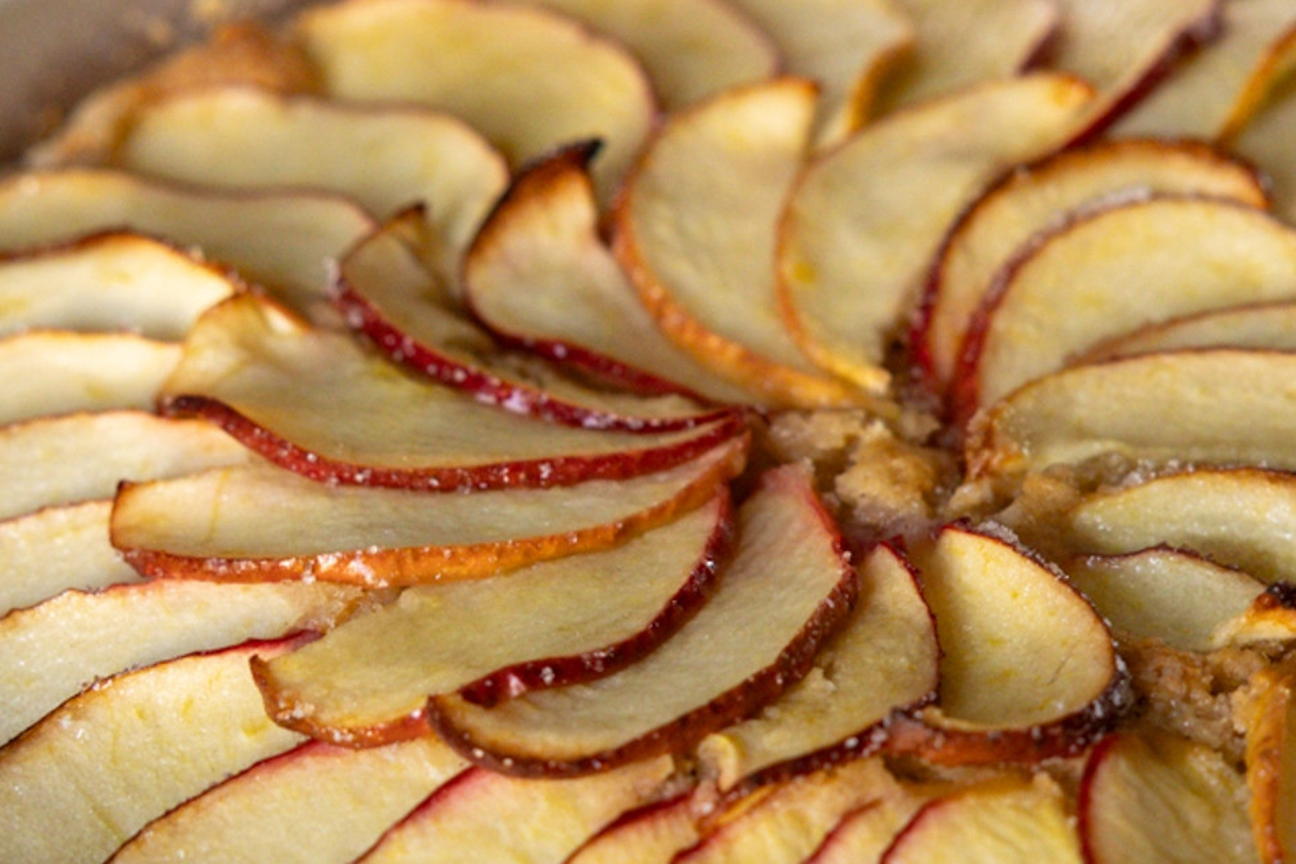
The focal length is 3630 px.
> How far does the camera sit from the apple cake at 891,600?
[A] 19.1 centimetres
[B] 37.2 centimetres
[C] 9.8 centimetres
B
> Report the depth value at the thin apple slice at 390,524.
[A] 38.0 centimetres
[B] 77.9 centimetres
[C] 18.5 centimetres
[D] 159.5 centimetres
A
